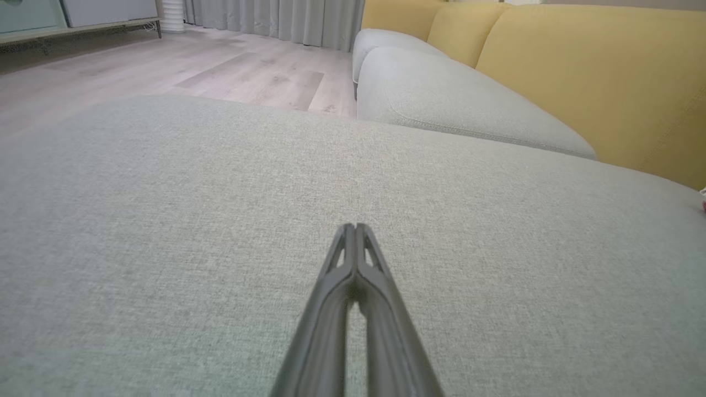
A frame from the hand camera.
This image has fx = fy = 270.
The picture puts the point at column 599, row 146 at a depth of 696 mm.
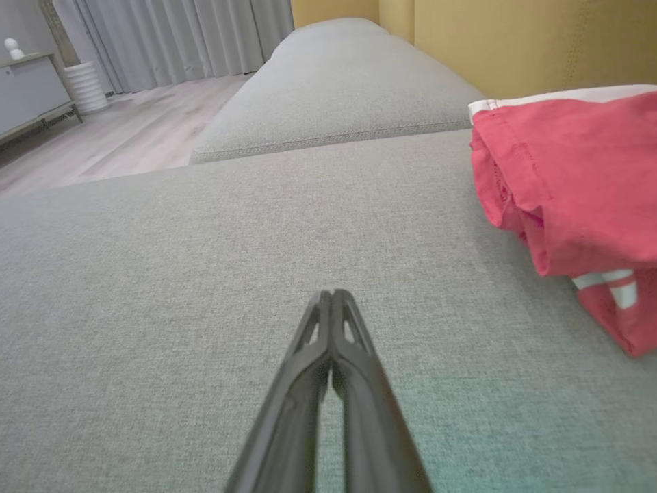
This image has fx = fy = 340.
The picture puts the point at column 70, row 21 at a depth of 3014 mm.
